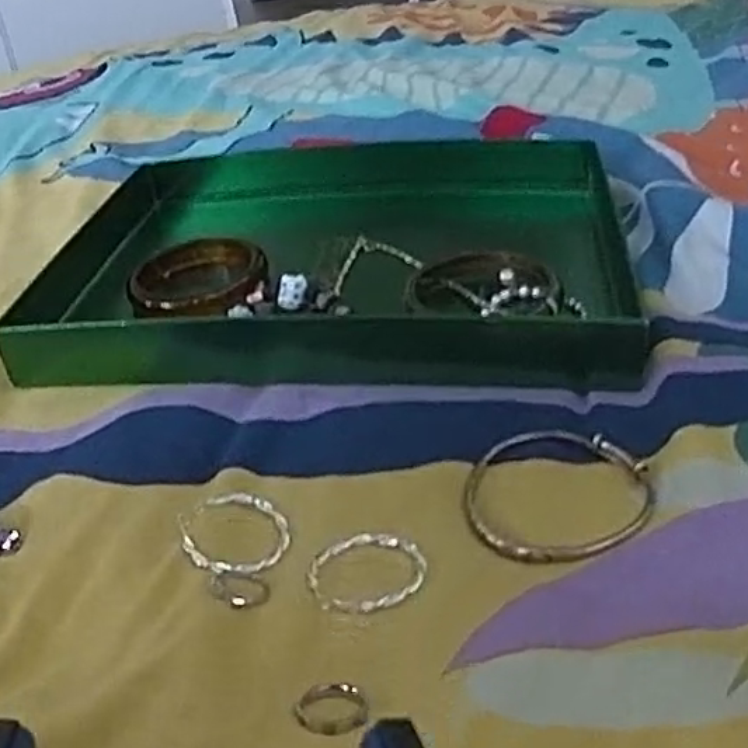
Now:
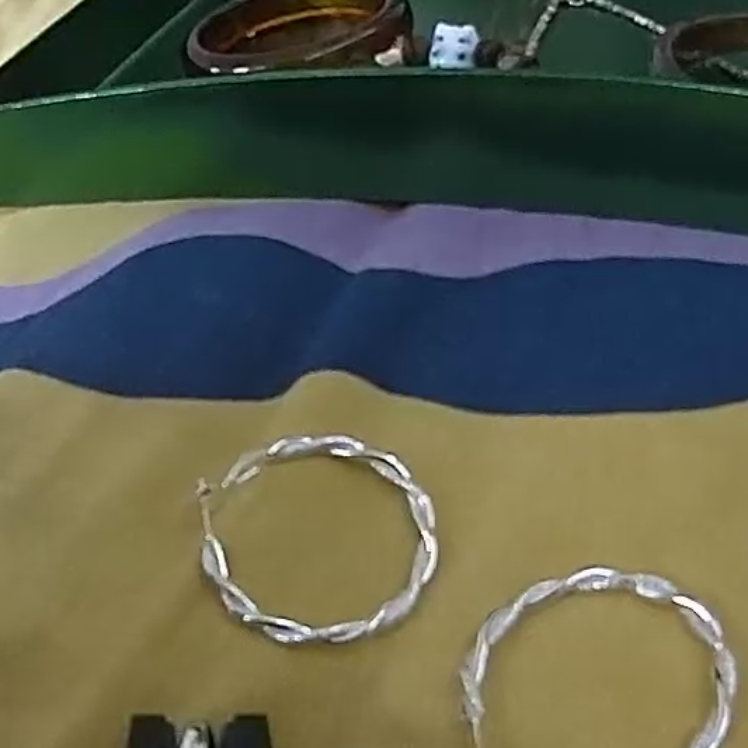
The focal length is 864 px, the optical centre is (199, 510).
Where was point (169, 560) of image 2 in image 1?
[163, 552]
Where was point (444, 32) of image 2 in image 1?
[286, 280]
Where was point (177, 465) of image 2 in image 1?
[163, 512]
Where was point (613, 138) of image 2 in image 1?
[372, 343]
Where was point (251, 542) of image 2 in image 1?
[204, 538]
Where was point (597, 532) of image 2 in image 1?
[362, 521]
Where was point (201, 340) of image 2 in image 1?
[166, 457]
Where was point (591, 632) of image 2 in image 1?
[362, 556]
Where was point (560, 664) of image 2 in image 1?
[346, 568]
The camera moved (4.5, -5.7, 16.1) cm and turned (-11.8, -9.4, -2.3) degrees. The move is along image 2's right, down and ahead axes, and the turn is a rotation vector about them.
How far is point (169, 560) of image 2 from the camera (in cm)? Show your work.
Same point in image 1: (163, 552)
Lens distortion: small
Without the rotation = (163, 552) rotated by (11.8, 9.4, 2.3) degrees = (308, 374)
Parallax in y = 374 - 560 = -186 px
Pixels from centre = 374 - 510 = -136 px
Depth = (focal length · move down - pixels from centre · move ahead) / parallax = (864 · (-5.7) - (-136) · 16.1) / (-186) = (-4924.8 - (-2189.6)) / (-186) = -2735.2 / (-186) = 14.7 cm
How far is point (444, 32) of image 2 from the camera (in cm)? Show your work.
Same point in image 1: (286, 280)
Lens distortion: too large to triangulate
Estimated depth ≈ 21.2 cm
